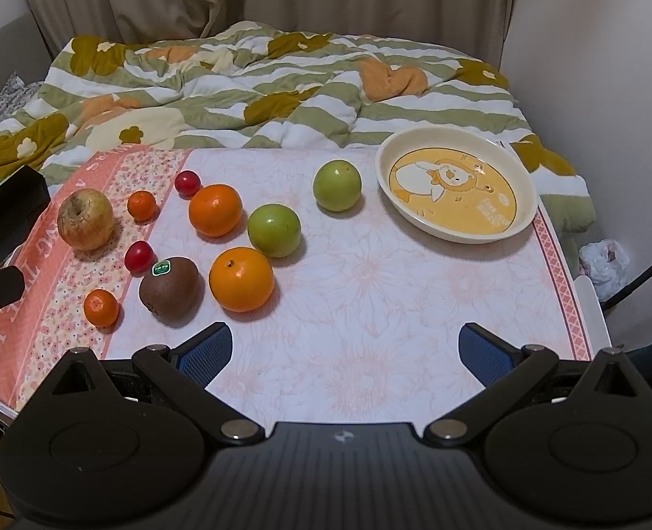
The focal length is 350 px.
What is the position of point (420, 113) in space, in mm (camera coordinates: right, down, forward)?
(245, -392, 847)

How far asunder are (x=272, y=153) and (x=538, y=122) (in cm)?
100.9

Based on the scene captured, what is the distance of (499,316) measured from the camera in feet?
1.03

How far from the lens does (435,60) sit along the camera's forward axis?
1.03 meters

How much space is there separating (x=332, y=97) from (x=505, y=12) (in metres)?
0.92

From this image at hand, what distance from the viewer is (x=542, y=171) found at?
56.3 cm

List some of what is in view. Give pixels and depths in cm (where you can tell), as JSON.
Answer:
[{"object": "cloth", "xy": [385, 292], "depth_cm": 33.2}, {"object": "bowl", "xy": [457, 227]}]

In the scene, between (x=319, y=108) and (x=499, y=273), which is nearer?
(x=499, y=273)

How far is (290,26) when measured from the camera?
1.27 metres

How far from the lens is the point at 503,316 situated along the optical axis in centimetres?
31.2

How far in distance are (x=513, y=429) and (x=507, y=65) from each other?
1.51 metres

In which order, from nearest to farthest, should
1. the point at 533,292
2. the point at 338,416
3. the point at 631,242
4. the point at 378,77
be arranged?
1. the point at 338,416
2. the point at 533,292
3. the point at 631,242
4. the point at 378,77

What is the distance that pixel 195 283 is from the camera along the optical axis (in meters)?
0.31

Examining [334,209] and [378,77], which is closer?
[334,209]

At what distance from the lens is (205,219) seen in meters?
0.35

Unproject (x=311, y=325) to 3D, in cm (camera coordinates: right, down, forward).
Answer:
(-1.3, 5.3, 31.2)

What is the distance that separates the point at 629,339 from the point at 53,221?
111.6 centimetres

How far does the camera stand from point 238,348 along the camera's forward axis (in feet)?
0.98
